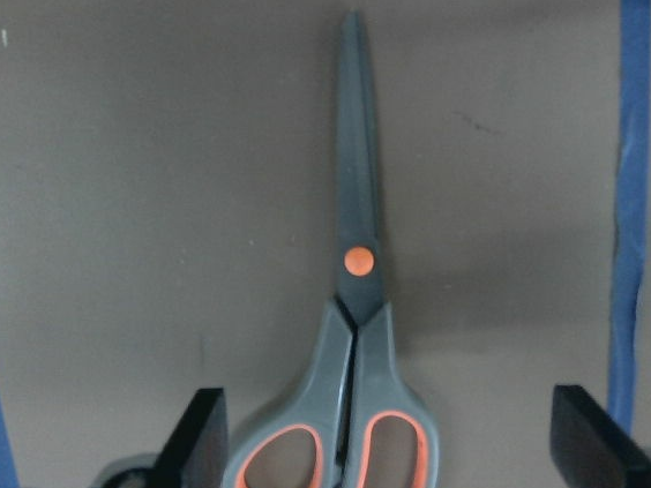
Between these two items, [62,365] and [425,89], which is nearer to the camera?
[425,89]

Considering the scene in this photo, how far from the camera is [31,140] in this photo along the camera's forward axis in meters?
0.189

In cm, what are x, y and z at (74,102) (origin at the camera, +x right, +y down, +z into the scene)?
(-8.6, -4.9, 18.6)

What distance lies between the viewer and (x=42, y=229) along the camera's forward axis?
0.639 ft

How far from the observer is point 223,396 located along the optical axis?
0.133 m

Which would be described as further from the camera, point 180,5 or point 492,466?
point 492,466

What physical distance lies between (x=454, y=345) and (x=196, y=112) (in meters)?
0.122

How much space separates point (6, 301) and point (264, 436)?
4.23 inches

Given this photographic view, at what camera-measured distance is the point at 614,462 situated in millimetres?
100

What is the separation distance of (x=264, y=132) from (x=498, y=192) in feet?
0.270

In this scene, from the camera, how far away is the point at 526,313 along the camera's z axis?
0.188m

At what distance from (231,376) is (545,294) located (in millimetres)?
118

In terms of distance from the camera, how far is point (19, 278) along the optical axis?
0.199 metres

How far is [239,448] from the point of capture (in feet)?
0.643

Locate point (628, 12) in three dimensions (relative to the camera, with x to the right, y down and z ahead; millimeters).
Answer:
(97, -74, 167)

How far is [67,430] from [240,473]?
0.070m

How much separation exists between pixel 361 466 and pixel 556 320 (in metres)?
0.088

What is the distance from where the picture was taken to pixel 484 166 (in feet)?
0.590

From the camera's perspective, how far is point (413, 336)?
0.193m

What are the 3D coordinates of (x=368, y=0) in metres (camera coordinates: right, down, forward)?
(0.014, -0.079, 0.173)
